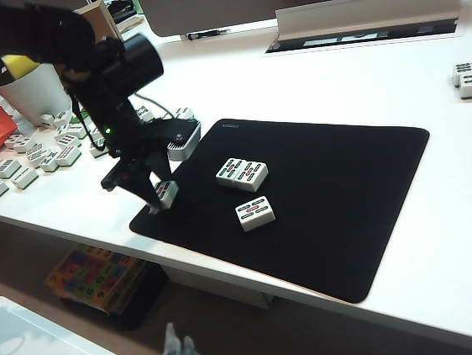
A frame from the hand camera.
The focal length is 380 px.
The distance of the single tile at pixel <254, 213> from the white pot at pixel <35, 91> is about 30 inches.
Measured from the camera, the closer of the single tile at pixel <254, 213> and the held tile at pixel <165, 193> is the single tile.
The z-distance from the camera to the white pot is 39 inches.
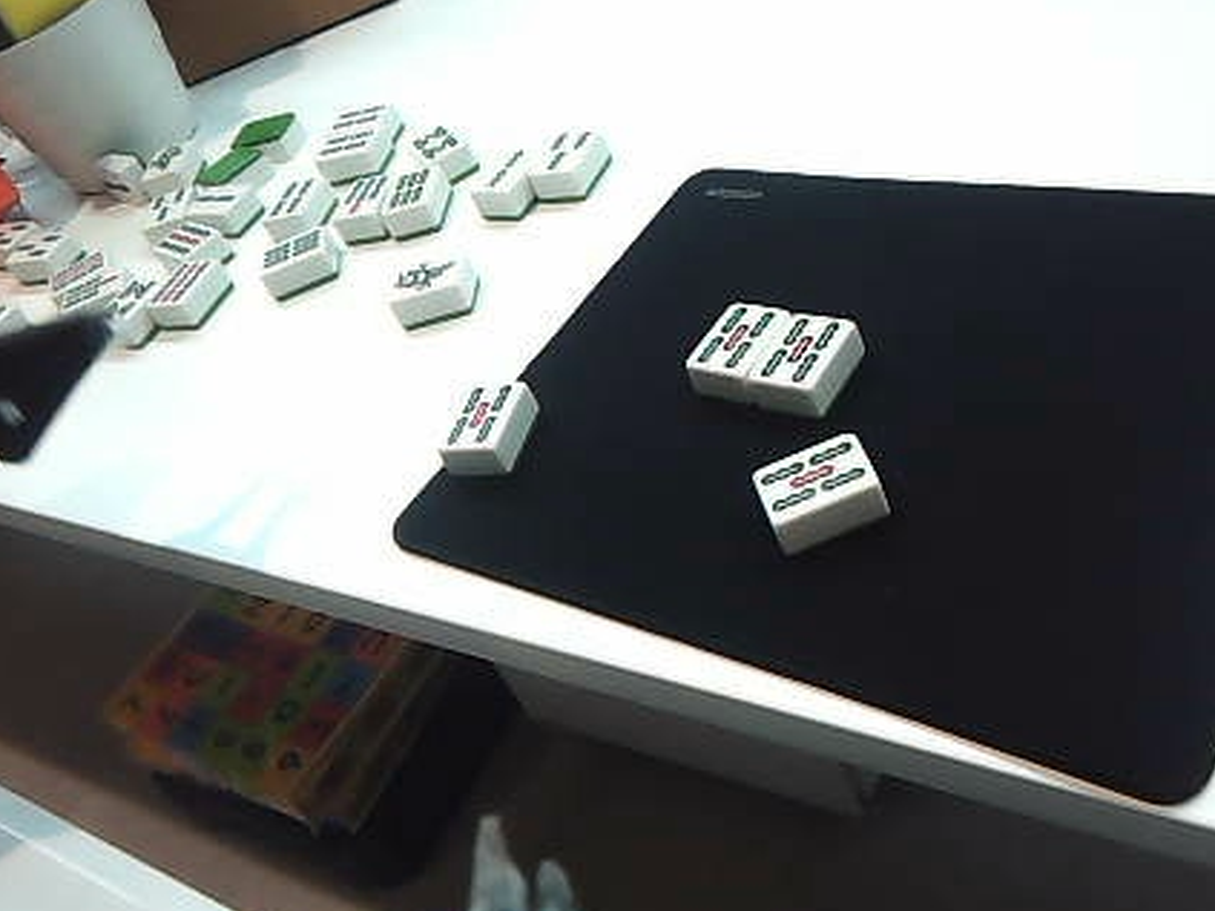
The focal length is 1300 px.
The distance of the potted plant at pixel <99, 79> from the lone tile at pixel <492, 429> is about 24 inches.
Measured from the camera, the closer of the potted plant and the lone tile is the lone tile.
